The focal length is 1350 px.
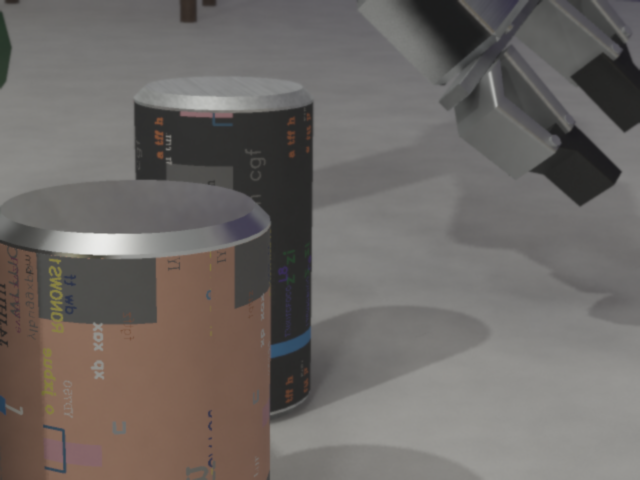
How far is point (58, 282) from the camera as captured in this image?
1.054 ft

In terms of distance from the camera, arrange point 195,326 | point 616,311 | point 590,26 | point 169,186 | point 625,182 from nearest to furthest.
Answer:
point 195,326
point 169,186
point 590,26
point 616,311
point 625,182

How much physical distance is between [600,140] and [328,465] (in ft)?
2.363

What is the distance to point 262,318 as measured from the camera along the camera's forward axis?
1.145 ft

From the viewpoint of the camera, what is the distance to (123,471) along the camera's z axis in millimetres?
331

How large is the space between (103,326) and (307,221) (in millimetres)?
183

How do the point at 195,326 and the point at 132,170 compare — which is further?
the point at 132,170

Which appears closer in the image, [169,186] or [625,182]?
[169,186]

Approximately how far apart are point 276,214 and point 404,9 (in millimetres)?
111

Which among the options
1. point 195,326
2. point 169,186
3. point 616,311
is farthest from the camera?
point 616,311

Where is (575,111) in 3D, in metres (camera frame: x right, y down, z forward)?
(0.244, -0.123, 1.286)

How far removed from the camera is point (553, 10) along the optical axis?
56.5 cm

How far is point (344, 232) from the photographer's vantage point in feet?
2.609

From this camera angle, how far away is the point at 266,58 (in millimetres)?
1703

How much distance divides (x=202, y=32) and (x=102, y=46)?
0.255 metres

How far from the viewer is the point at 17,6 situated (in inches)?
99.00

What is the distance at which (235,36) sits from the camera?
198.7 centimetres

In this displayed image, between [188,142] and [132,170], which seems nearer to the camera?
[188,142]

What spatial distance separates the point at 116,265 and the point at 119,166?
679 mm

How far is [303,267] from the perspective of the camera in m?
0.497

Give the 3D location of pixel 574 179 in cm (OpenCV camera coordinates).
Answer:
(10.3, -2.5, 54.6)

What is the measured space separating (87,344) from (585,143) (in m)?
0.278

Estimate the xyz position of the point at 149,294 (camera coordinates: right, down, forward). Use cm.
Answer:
(-4.1, 1.3, 32.1)
